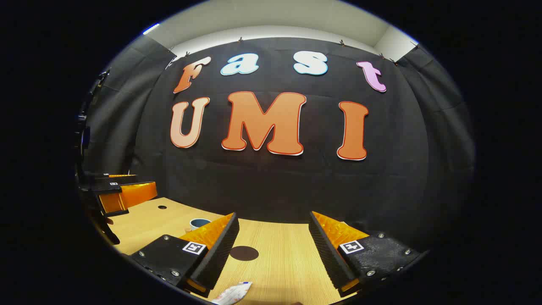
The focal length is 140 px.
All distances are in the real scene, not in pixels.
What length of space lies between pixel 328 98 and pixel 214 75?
0.624 meters

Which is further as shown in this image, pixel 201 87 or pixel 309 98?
pixel 201 87

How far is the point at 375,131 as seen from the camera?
0.497 meters

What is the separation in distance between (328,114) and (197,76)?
0.788 metres

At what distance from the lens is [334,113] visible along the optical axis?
51.4cm

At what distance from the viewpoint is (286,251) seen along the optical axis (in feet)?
1.039

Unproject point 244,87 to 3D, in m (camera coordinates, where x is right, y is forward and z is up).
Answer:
(-0.135, 0.561, 0.374)

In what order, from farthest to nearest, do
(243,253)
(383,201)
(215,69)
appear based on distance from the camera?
(215,69), (383,201), (243,253)

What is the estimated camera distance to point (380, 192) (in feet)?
1.641

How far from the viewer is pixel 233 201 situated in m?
0.565

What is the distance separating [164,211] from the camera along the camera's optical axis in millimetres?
439

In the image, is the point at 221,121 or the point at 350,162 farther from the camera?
the point at 221,121

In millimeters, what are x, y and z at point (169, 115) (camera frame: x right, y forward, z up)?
(-630, 618, 284)

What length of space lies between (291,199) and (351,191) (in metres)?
0.274

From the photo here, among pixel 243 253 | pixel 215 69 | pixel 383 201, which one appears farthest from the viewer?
pixel 215 69

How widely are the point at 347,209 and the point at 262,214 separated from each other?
39.6 cm

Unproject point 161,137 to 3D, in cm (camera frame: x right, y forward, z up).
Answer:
(-68.7, 61.9, 13.8)

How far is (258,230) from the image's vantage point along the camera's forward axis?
459 mm

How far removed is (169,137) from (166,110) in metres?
0.217

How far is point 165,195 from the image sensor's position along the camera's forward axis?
0.615m

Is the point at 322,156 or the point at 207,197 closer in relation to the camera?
the point at 322,156

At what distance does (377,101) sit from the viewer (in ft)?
1.614

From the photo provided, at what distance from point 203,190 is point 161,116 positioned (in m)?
0.615
